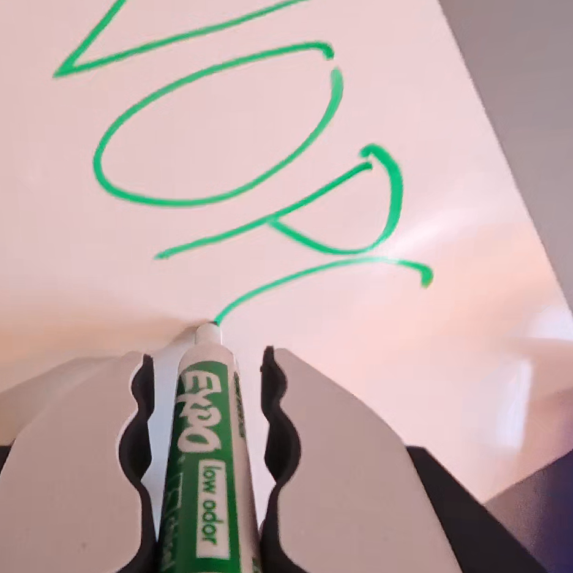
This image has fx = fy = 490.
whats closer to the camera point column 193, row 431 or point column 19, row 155 I'd say point column 193, row 431.
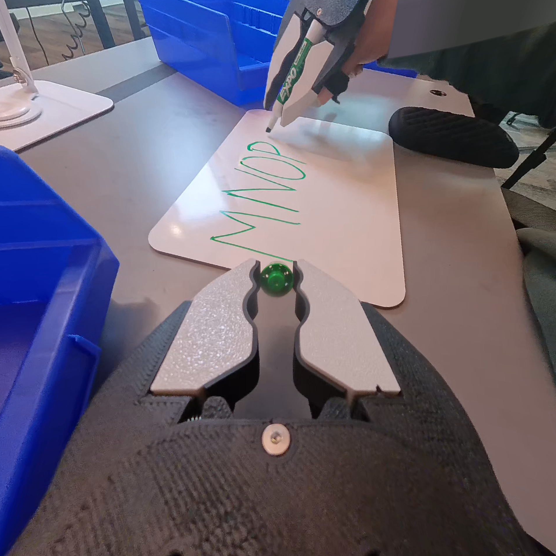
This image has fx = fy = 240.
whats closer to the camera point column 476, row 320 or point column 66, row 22 I'd say point column 476, row 320.
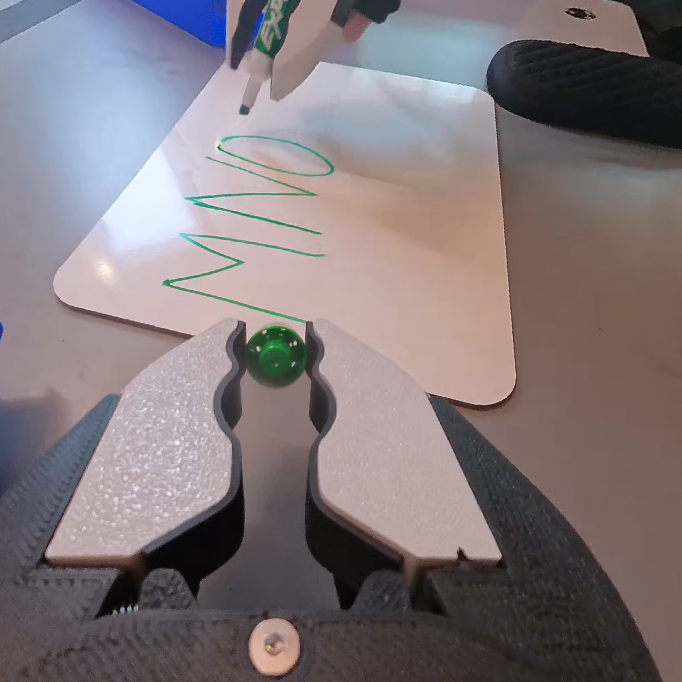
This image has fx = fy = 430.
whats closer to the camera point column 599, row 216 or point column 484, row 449 I'd say point column 484, row 449.
